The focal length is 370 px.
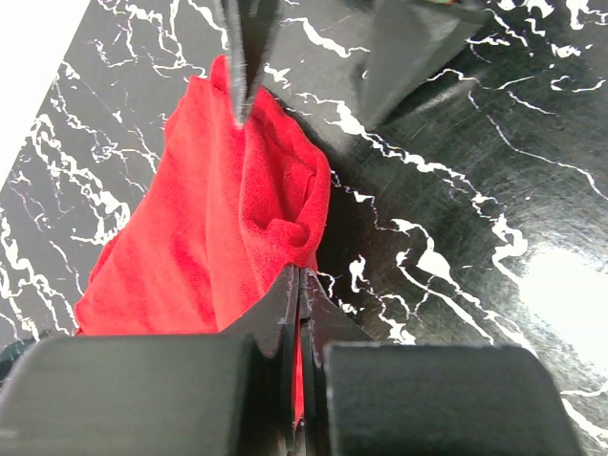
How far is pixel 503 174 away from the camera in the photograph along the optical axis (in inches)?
8.19

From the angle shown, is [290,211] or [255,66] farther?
[290,211]

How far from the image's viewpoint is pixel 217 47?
1.027 ft

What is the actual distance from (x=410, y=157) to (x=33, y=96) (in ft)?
1.461

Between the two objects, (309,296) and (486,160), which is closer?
(309,296)

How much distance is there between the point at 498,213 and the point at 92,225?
36.3 centimetres

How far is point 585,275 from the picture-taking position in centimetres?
18.7

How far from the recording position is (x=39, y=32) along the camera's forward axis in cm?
39.8

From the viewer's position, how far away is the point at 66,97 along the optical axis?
41.1 centimetres

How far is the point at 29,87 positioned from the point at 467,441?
1.793ft

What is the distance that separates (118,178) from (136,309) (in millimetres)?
140

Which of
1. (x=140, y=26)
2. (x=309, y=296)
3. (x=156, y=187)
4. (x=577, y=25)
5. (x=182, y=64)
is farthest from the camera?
(x=140, y=26)

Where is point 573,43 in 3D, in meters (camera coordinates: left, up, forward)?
(-0.143, 0.098, 0.197)

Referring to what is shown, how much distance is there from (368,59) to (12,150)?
17.81 inches

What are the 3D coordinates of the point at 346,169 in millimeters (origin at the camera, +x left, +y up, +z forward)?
(-29, 39, 252)

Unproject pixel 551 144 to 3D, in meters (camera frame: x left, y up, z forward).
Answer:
(-0.133, 0.045, 0.198)

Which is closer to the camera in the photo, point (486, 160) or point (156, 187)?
point (486, 160)

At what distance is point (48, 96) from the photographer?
1.402ft

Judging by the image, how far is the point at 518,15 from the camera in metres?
0.210

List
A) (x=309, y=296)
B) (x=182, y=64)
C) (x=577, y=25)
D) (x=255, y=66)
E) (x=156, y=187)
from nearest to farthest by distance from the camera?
(x=309, y=296), (x=255, y=66), (x=577, y=25), (x=156, y=187), (x=182, y=64)

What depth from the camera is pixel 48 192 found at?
41.5cm

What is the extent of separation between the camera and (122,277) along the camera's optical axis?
0.299 meters

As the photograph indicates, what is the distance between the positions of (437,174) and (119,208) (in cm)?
28.9
